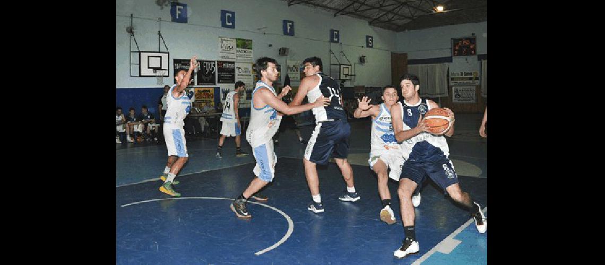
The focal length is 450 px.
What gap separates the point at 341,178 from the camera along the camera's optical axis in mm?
7777

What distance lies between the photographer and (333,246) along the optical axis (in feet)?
14.4

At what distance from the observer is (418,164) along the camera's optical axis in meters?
4.31

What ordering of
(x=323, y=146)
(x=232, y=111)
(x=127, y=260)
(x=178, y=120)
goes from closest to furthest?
(x=127, y=260) < (x=323, y=146) < (x=178, y=120) < (x=232, y=111)

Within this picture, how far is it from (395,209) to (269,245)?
2.00 metres

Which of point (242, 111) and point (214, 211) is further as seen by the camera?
point (242, 111)

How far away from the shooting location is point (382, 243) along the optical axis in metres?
4.45

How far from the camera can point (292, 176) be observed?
26.5 ft

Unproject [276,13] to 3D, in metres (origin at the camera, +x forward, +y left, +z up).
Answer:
(19.78, 1.13, 5.22)

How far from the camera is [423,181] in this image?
458 cm

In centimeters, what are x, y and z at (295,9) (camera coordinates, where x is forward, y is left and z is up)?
(2084, 31, 569)

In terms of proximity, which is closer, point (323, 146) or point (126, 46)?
point (323, 146)

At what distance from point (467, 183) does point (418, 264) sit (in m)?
3.82

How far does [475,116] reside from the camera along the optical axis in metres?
24.3

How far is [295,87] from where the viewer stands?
20750 millimetres

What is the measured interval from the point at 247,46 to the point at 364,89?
9.18 metres

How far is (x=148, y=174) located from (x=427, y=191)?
4945 millimetres

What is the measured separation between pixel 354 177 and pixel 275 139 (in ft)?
17.6

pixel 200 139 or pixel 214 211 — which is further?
pixel 200 139

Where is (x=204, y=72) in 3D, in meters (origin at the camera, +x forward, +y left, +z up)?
(16.78, 3.66, 2.24)

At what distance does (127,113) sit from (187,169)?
6939 millimetres

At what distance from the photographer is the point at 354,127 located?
18781 millimetres

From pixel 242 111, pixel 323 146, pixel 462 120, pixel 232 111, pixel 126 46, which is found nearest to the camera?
pixel 323 146
